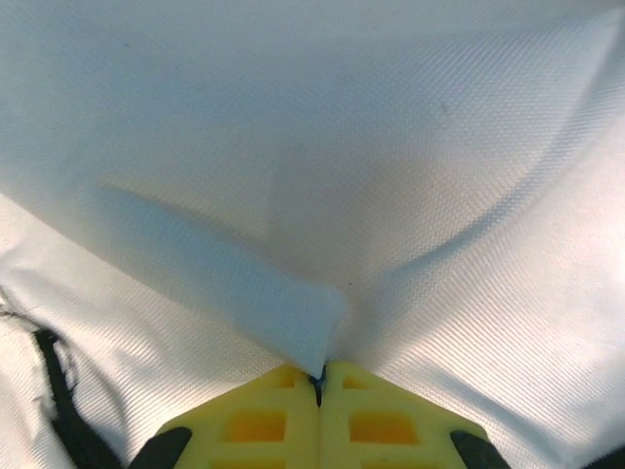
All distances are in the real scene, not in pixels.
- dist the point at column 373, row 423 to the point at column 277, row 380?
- 2 cm
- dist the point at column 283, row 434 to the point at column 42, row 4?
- 10 cm
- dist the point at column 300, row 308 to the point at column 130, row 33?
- 7 cm
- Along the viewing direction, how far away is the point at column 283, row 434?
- 7 cm
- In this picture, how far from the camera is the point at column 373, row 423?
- 7 cm
